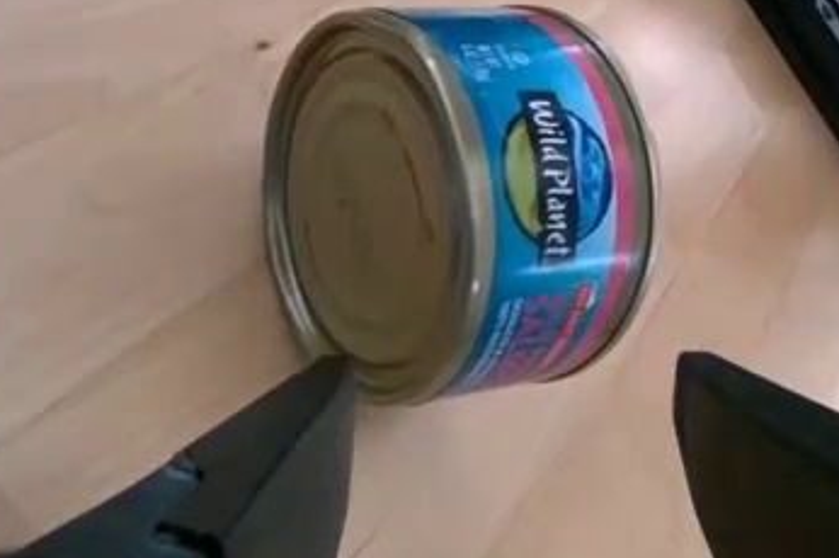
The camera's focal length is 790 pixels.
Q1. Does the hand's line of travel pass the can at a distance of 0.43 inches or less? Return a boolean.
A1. false

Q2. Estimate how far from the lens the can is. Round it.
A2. 5 inches

